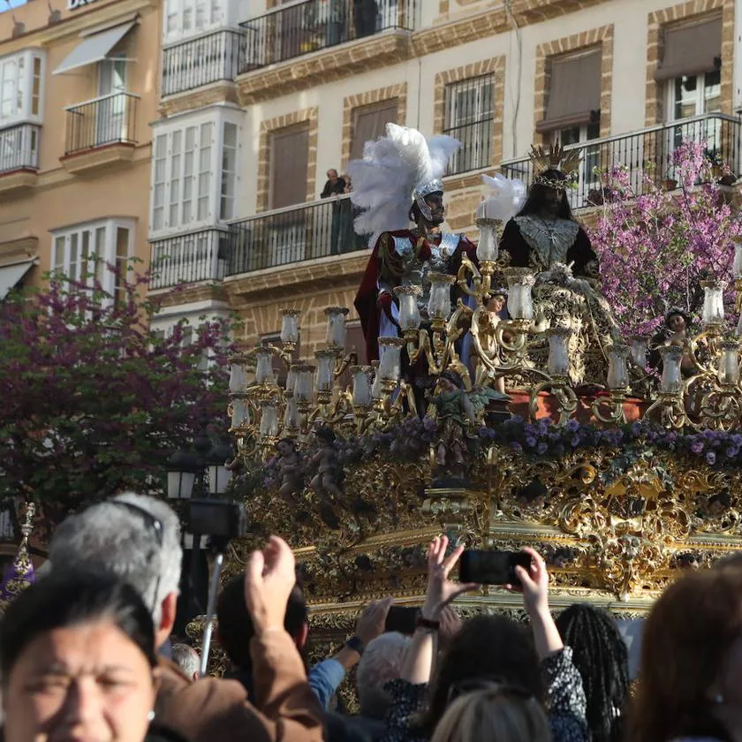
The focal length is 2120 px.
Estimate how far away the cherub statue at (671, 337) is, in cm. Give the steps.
Edges: (683, 311), (683, 376)
True size ≈ 34.5 cm
Size in the image = 376 - 311 = 65 px
Depth = focal length * true size / size in the image = 2120 * 34.5 / 65 = 1125.2 cm
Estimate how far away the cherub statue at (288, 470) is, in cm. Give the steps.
Edges: (286, 438), (292, 503)
True size ≈ 35.1 cm
Size in the image = sqrt((292 - 286)^2 + (503 - 438)^2) = 65 px
Depth = focal length * true size / size in the image = 2120 * 35.1 / 65 = 1144.8 cm
